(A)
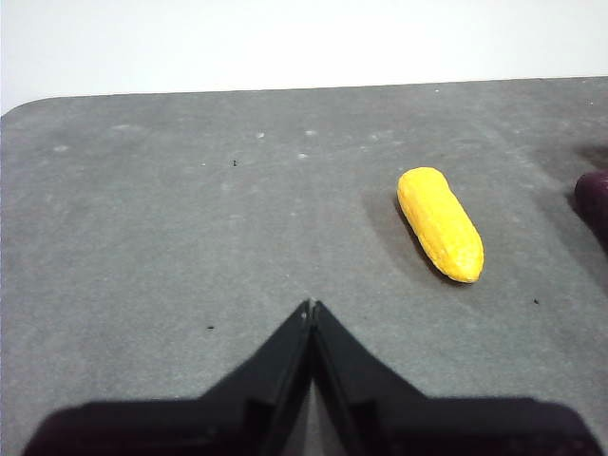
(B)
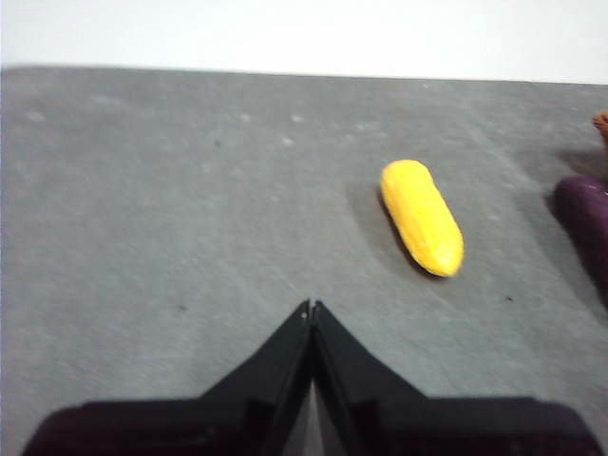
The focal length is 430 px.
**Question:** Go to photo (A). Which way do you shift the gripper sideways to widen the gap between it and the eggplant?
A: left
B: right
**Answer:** A

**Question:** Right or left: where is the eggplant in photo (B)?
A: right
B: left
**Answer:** A

